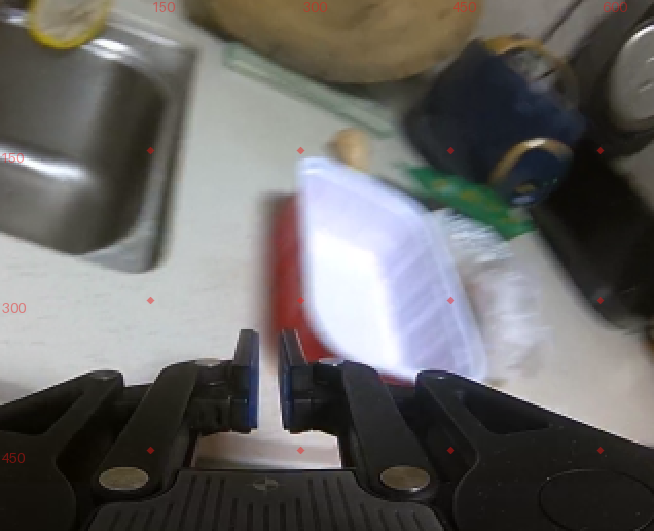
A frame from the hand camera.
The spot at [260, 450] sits 21.2 centimetres from the camera.
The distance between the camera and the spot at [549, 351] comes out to 45.8 centimetres.
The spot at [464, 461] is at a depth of 7.2 centimetres.
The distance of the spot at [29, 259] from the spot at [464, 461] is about 22.2 centimetres.
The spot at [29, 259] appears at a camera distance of 20.8 centimetres.
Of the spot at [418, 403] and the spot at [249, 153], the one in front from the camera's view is the spot at [418, 403].
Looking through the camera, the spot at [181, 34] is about 52.6 centimetres away.
